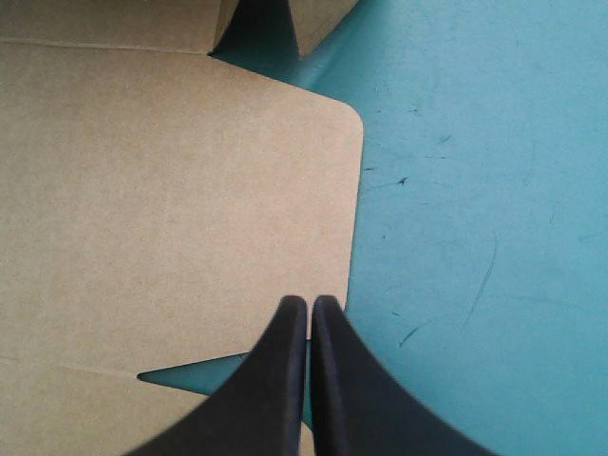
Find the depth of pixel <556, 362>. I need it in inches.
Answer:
Around 8.6 inches.
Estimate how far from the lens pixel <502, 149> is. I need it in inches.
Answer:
Around 9.7 inches.
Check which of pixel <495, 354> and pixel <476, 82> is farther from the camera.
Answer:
Pixel <476, 82>.
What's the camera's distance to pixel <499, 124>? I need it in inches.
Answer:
Around 9.9 inches.
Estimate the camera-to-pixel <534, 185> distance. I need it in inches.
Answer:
Around 9.5 inches.
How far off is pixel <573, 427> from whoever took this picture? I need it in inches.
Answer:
Around 8.3 inches.
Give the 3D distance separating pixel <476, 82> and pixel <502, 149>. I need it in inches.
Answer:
Around 1.6 inches.
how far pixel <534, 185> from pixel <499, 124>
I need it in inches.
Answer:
Around 1.5 inches.
